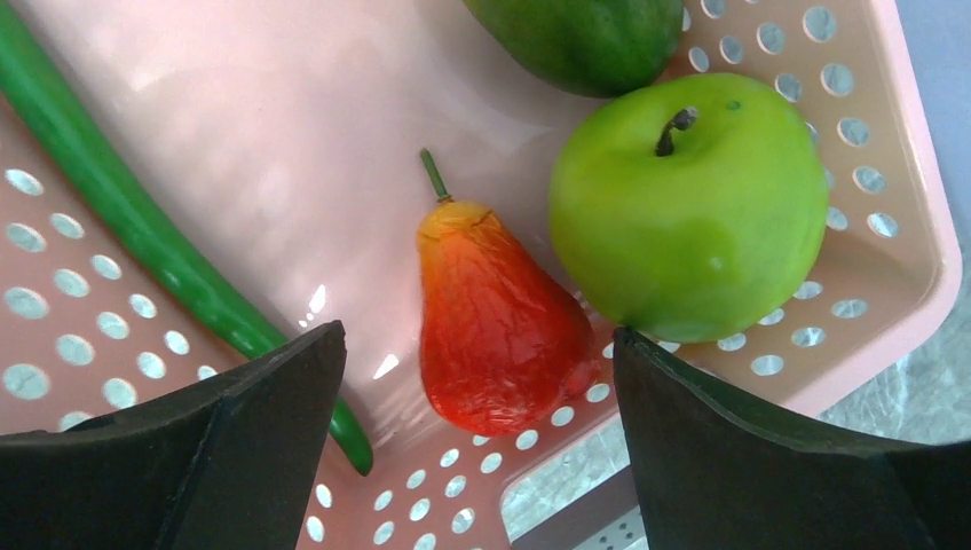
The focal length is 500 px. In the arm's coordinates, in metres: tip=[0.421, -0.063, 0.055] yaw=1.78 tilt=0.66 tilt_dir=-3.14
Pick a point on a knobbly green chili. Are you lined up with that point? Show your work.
Knobbly green chili: pixel (38, 92)
Going straight down, the gripper lands at: (475, 335)
Offset right in the picture ≈ -0.120 m
Offset up in the picture ≈ 0.069 m
Picture right, in the arm's axes = (cos(yaw), sin(yaw)) = (cos(1.78), sin(1.78)) = (-0.208, 0.978)
Picture up, in the arm's axes = (-sin(yaw), cos(yaw)) = (-0.978, -0.208)
Move = offset right * picture right + offset up * picture up = -0.120 * (-0.208, 0.978) + 0.069 * (-0.978, -0.208) = (-0.043, -0.132) m
Target = tip + move = (0.421, -0.063) + (-0.043, -0.132) = (0.378, -0.195) m
Distance to move = sqrt((-0.043)^2 + (-0.132)^2) = 0.139 m
Lined up (within 0.02 m)? 0.139 >= 0.02, so no
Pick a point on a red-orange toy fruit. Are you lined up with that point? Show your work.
Red-orange toy fruit: pixel (507, 360)
Going straight down, the gripper lands at: (475, 335)
Offset right in the picture ≈ 0.009 m
Offset up in the picture ≈ -0.006 m
Picture right, in the arm's axes = (cos(yaw), sin(yaw)) = (cos(1.78), sin(1.78)) = (-0.208, 0.978)
Picture up, in the arm's axes = (-sin(yaw), cos(yaw)) = (-0.978, -0.208)
Move = offset right * picture right + offset up * picture up = 0.009 * (-0.208, 0.978) + (-0.006) * (-0.978, -0.208) = (0.004, 0.010) m
Target = tip + move = (0.421, -0.063) + (0.004, 0.010) = (0.425, -0.053) m
Distance to move = sqrt(0.004^2 + 0.010^2) = 0.011 m
Lined up (within 0.02 m)? 0.011 < 0.02, so yes
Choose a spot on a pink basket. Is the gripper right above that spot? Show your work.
Pink basket: pixel (271, 103)
Going straight down, the gripper lands at: (475, 335)
Offset right in the picture ≈ -0.062 m
Offset up in the picture ≈ 0.069 m
Picture right, in the arm's axes = (cos(yaw), sin(yaw)) = (cos(1.78), sin(1.78)) = (-0.208, 0.978)
Picture up, in the arm's axes = (-sin(yaw), cos(yaw)) = (-0.978, -0.208)
Move = offset right * picture right + offset up * picture up = -0.062 * (-0.208, 0.978) + 0.069 * (-0.978, -0.208) = (-0.055, -0.075) m
Target = tip + move = (0.421, -0.063) + (-0.055, -0.075) = (0.366, -0.138) m
Distance to move = sqrt((-0.055)^2 + (-0.075)^2) = 0.093 m
Lined up (within 0.02 m)? 0.093 >= 0.02, so no
